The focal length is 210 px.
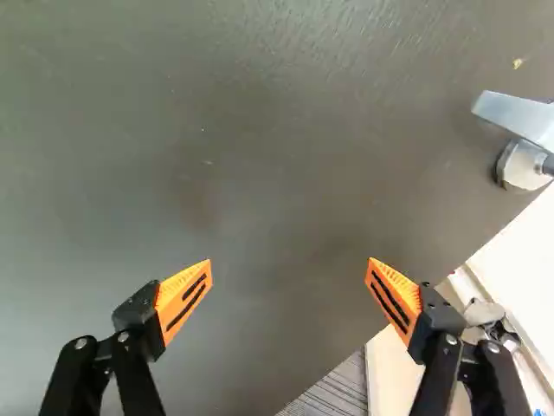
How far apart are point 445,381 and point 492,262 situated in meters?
0.79

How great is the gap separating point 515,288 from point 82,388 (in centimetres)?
83.4

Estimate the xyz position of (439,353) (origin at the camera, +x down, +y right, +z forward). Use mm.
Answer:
(65, 73, 96)

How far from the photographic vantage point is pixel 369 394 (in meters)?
0.89

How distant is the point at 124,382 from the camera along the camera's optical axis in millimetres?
83

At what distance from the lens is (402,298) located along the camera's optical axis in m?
0.13

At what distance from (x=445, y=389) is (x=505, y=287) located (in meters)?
0.73

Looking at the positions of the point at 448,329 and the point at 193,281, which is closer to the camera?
the point at 448,329

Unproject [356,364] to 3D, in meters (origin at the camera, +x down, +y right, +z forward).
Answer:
(0.731, 0.355, 1.014)

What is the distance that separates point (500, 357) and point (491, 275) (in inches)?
29.24

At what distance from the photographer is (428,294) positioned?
0.393 feet

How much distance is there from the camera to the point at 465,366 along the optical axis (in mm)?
100

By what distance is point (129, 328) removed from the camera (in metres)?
0.10

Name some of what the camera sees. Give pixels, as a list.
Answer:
- metal door handle (520,121)

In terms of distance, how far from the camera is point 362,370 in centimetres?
100.0

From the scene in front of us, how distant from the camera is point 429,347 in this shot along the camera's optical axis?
10.5 centimetres
